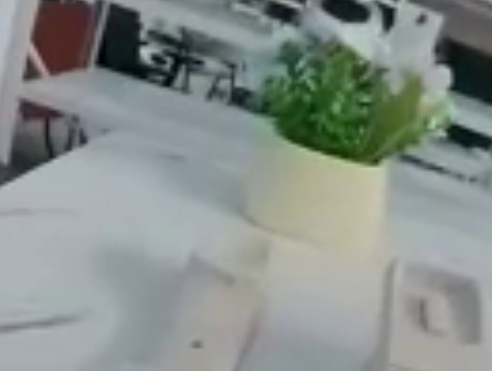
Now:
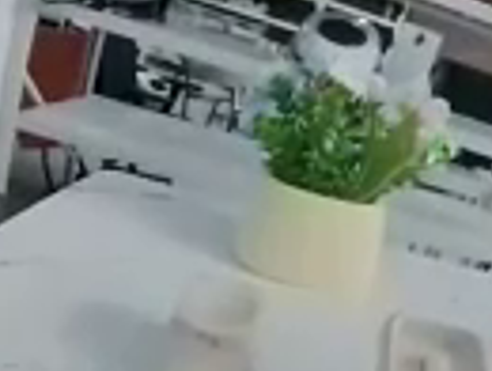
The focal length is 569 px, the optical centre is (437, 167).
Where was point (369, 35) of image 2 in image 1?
[371, 13]
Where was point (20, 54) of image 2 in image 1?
[25, 25]
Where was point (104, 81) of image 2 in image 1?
[106, 54]
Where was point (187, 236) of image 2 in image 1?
[197, 193]
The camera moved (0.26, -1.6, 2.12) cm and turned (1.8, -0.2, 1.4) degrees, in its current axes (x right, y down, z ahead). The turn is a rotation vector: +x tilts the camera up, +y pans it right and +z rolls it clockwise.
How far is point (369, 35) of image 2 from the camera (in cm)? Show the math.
Match in image 1: (371, 13)
Lens distortion: small
Without the rotation = (371, 13) rotated by (-1.8, 0.2, -1.4) degrees = (370, 34)
Disparity in x = 370 - 369 = 1 px, too small to triangulate
Estimated depth ≈ 193.3 cm
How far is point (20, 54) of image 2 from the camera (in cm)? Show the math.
Match in image 1: (25, 25)
Lens distortion: too large to triangulate
Estimated depth ≈ 169.5 cm
